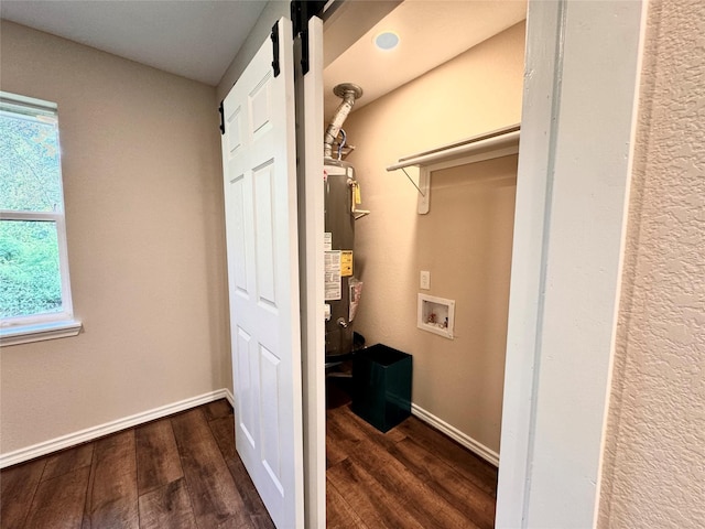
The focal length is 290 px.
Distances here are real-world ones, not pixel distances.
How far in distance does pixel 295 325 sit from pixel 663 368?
2.92 feet

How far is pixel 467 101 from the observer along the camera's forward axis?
1.66 m

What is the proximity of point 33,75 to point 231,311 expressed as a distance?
5.33 ft

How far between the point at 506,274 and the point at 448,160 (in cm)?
75

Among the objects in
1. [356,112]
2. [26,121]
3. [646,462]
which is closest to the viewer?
[646,462]

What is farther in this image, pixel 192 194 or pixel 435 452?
pixel 192 194

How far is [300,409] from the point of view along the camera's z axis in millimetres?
1072

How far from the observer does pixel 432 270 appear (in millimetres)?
1923

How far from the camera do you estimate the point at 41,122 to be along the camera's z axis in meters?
1.65

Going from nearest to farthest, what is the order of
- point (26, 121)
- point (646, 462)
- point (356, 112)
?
point (646, 462)
point (26, 121)
point (356, 112)

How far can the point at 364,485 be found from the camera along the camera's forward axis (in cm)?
151

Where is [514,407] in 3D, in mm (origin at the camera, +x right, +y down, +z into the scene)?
(277, 243, 495)

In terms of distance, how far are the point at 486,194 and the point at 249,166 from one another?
1249 mm

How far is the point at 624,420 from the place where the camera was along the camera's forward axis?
392mm

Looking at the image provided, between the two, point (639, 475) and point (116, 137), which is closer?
point (639, 475)

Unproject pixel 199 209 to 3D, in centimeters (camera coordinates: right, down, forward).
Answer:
(-111, -40, 211)

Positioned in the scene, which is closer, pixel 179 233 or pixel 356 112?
pixel 179 233

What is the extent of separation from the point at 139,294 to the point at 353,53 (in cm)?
202

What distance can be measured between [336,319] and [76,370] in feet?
5.23

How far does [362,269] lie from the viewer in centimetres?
248

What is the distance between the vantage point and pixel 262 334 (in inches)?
49.6

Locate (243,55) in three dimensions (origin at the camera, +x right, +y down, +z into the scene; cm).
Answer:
(-61, -117, 163)

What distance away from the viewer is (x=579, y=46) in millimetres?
384
